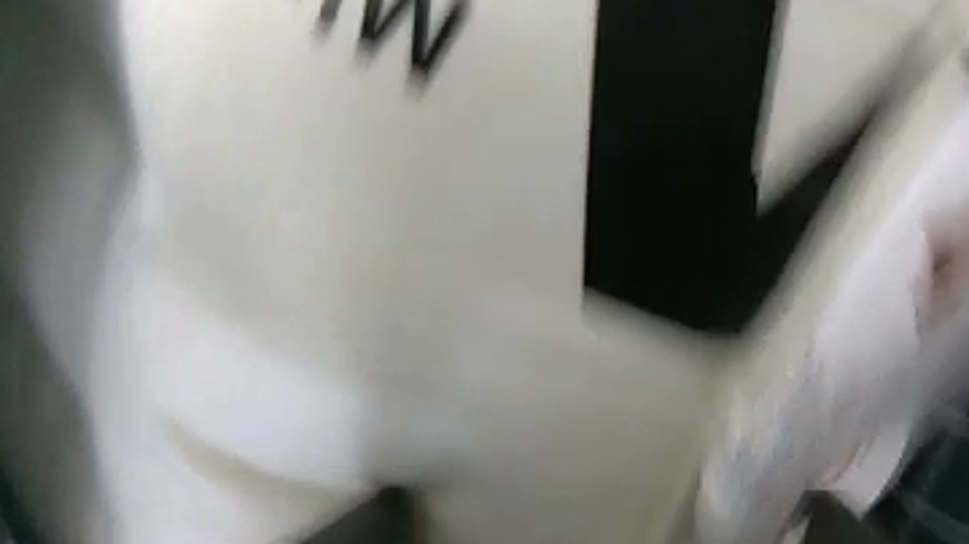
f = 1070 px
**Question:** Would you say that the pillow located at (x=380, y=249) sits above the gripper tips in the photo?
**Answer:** yes

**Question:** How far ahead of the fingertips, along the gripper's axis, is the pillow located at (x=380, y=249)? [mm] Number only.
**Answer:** 11

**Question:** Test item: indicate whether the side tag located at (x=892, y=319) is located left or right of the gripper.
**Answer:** right

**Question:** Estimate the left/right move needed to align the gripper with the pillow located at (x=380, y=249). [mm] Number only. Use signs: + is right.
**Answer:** -25

